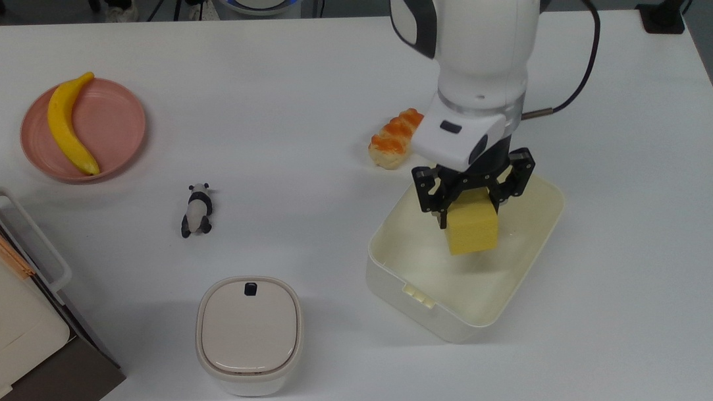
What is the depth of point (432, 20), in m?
0.558
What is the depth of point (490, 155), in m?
0.637
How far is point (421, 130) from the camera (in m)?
0.601
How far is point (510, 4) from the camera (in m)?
0.492
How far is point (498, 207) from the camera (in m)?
0.751
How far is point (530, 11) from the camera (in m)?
0.504
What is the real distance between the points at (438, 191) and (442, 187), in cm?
1.1
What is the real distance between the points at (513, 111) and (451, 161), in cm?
8.2
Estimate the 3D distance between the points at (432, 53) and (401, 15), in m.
0.053
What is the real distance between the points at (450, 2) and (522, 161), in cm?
24.7
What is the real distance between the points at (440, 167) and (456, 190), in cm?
3.5
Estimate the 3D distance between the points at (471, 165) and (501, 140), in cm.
4.1
